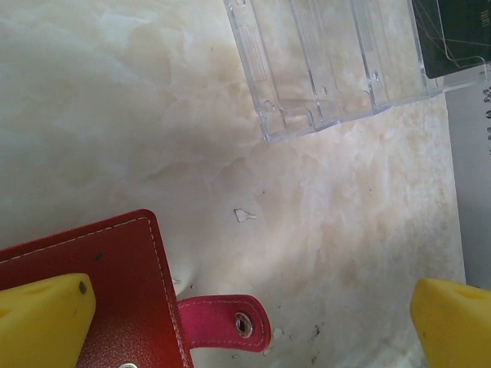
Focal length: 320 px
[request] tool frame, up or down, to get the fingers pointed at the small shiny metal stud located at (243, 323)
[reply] The gripper should go down.
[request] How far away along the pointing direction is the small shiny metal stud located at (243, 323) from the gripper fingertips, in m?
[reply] 0.014 m more.
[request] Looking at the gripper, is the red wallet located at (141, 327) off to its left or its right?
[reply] Easy: left.
